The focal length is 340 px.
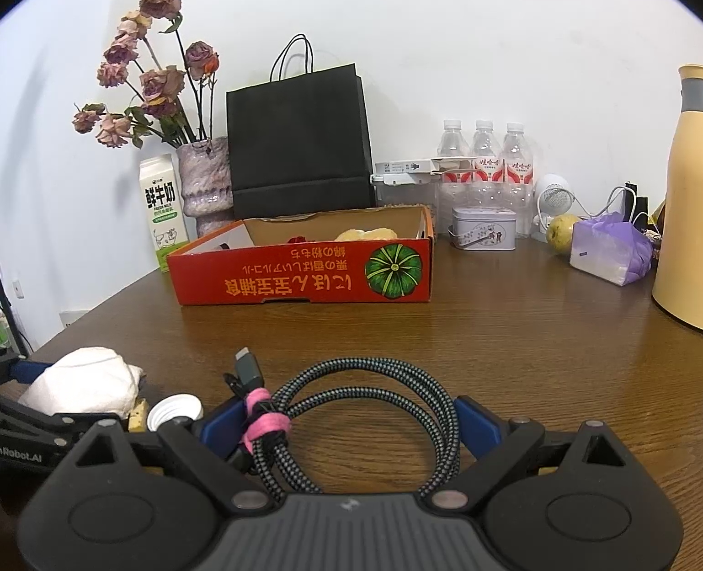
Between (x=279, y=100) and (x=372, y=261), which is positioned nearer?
(x=372, y=261)

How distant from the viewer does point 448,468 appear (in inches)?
4.22

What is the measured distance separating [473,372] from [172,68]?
2.072 ft

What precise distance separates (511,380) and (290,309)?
242 millimetres

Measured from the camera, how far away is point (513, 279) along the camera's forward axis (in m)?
0.403

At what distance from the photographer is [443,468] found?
0.351 ft

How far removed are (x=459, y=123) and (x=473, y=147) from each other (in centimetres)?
6.1

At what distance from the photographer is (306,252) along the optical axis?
13.98 inches

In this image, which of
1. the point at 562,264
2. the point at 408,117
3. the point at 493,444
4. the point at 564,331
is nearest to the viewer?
the point at 493,444

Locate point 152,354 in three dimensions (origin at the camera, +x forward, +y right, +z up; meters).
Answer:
(0.306, -0.207, -0.067)

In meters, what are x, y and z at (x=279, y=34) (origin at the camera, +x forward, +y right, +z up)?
(0.564, -0.150, 0.539)

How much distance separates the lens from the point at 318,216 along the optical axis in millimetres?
570

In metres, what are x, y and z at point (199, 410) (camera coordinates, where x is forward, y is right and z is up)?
(0.194, -0.099, -0.079)

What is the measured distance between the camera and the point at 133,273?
839 mm

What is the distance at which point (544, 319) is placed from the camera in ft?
0.976

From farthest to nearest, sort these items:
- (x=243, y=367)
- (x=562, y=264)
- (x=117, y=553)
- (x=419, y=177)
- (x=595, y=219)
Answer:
(x=419, y=177)
(x=562, y=264)
(x=595, y=219)
(x=243, y=367)
(x=117, y=553)

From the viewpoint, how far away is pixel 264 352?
0.292 meters

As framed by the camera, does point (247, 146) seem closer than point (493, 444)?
No

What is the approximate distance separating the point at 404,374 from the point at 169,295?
0.444 metres

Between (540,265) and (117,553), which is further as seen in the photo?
(540,265)

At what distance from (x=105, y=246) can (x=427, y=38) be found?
0.996 m

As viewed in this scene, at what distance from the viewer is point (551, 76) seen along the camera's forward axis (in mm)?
502

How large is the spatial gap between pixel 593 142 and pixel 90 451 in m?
0.816
